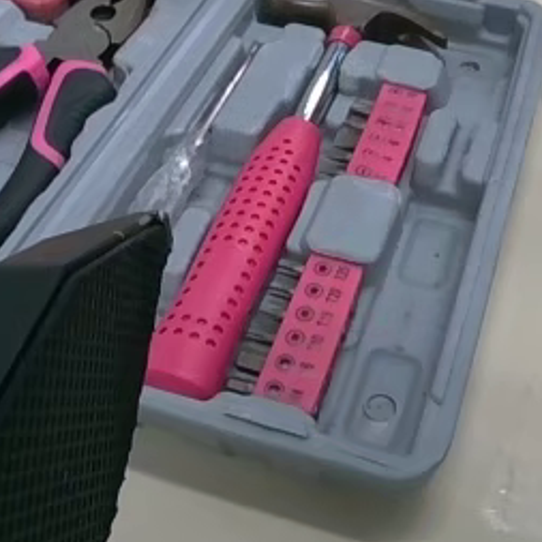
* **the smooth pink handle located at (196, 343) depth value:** 20.6 centimeters
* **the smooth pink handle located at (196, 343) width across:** 2.0 centimeters
